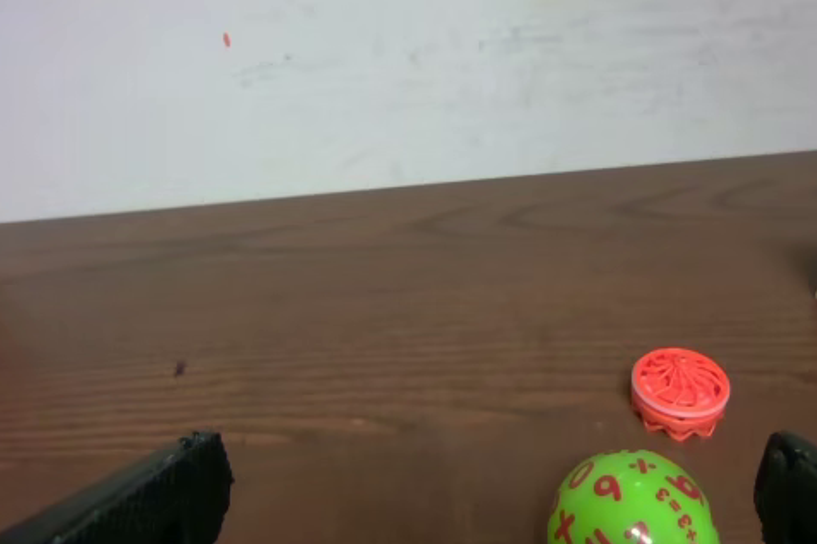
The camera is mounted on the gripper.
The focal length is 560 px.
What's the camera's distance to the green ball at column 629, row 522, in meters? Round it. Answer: I'd say 0.20 m.
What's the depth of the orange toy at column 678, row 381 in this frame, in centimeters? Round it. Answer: Somewhere near 30 cm.
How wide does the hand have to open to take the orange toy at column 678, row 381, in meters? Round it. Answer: Approximately 0.05 m.
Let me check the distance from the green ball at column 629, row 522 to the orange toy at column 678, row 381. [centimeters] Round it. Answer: Approximately 12 cm.
